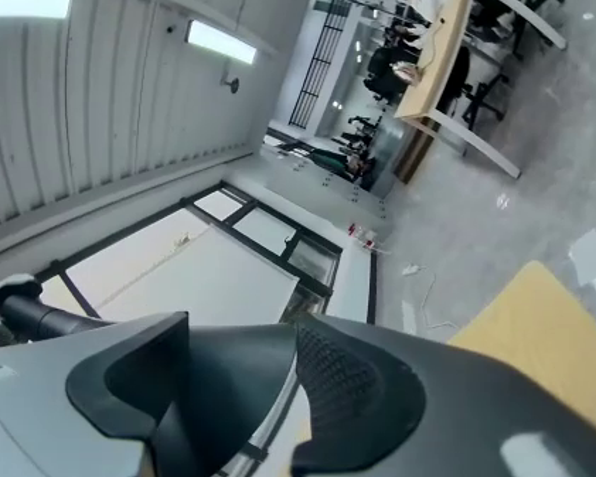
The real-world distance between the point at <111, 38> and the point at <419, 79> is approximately eight feet.
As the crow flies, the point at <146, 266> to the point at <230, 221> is four feet.
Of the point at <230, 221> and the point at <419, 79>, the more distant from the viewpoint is the point at <230, 221>.
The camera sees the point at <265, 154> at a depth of fourteen feet.
